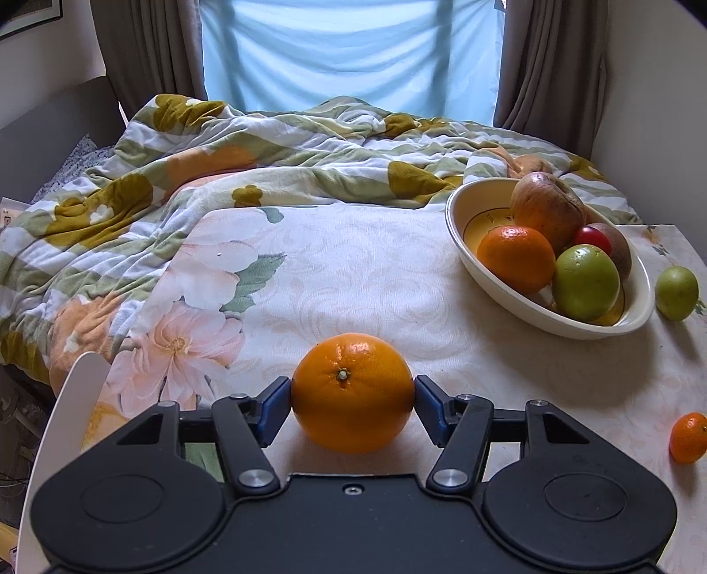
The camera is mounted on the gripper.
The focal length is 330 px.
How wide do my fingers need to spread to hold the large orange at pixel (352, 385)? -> 4.9 cm
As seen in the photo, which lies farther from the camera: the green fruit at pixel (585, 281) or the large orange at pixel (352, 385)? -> the green fruit
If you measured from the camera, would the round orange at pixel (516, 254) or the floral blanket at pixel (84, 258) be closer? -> the round orange
